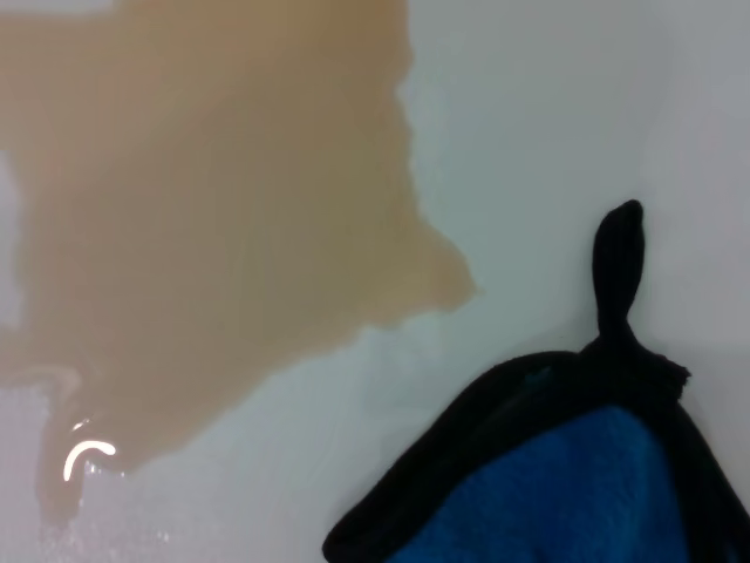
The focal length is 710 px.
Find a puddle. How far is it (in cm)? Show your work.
Location: (224, 224)
Edge pixels: (19, 269), (410, 175)
Apparent size = √((410 − 19)² + (269 − 175)²) = 402 px
Physical size ≈ 10.3 cm
Distance from the camera = focal length × physical size / apparent size = 710 × 10.3 / 402 = 18.2 cm
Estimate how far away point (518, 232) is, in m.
0.19
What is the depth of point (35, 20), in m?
0.20
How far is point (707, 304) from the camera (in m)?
0.19
